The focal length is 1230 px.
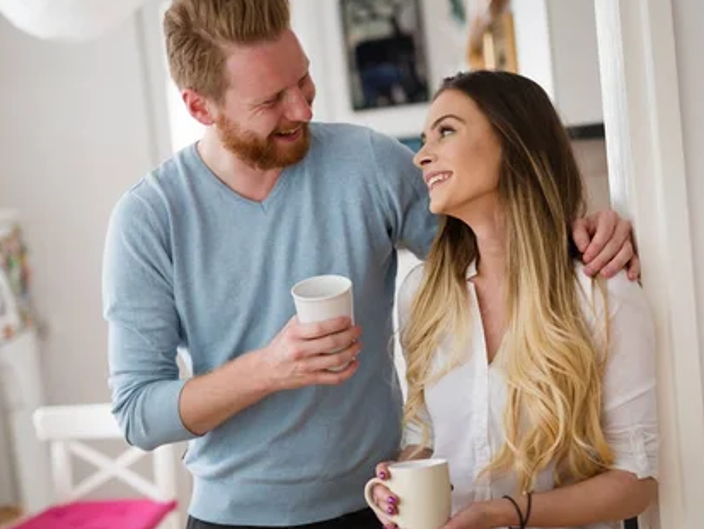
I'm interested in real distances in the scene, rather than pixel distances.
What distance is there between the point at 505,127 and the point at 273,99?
408mm

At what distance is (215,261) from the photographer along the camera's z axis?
1902 millimetres

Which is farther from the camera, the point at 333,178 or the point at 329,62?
the point at 329,62

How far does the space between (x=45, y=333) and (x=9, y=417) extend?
83cm

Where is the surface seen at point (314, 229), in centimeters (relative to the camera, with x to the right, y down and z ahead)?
(-6, -5, 191)

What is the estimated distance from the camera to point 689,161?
146cm

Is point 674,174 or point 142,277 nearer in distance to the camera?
point 674,174

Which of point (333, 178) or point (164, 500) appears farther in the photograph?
point (164, 500)

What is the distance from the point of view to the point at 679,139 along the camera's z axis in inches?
56.7

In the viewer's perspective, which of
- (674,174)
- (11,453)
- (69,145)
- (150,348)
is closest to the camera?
(674,174)

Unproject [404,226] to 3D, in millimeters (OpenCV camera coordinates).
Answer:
(85, -62, 1975)

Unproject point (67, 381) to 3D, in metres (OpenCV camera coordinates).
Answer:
(-1.21, 0.50, 5.19)

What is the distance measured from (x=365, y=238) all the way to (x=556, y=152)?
39 centimetres

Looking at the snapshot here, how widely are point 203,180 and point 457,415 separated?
59 centimetres

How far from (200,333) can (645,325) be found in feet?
2.43

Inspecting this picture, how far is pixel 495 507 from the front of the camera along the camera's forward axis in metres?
1.47

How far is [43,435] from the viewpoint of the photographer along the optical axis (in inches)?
133

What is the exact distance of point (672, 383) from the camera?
4.91 feet

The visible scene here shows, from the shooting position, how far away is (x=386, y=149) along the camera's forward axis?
1985 millimetres

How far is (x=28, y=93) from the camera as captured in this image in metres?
5.17

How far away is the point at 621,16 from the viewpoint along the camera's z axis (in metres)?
1.46

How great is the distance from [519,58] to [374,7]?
66.6 inches

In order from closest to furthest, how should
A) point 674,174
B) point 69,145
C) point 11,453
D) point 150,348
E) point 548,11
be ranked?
1. point 674,174
2. point 150,348
3. point 548,11
4. point 11,453
5. point 69,145
